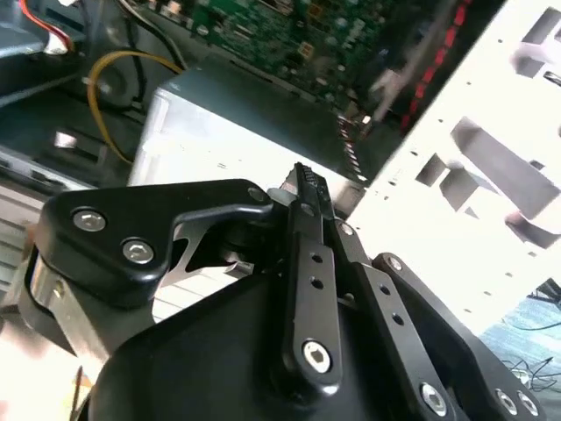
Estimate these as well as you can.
The range from the camera to the spot at (x=426, y=308) is 4.0 inches.
The distance between the lens and the spot at (x=257, y=389) is 2.4 inches.
The spot at (x=347, y=82) is farther from the camera than the spot at (x=237, y=379) by 10.6 inches.
Of the spot at (x=369, y=177) and the spot at (x=401, y=74), the more distant from the viewpoint is the spot at (x=369, y=177).
The straight-line distance between the spot at (x=528, y=187) and the spot at (x=369, y=177) is 5.2 inches.
The camera sees the spot at (x=528, y=187) at a depth of 10.4 inches.
The segment joining the spot at (x=401, y=74) and the spot at (x=426, y=308) has a length of 5.4 inches.
The estimated distance from the spot at (x=237, y=379) to the spot at (x=347, y=82) is 12.4 inches.
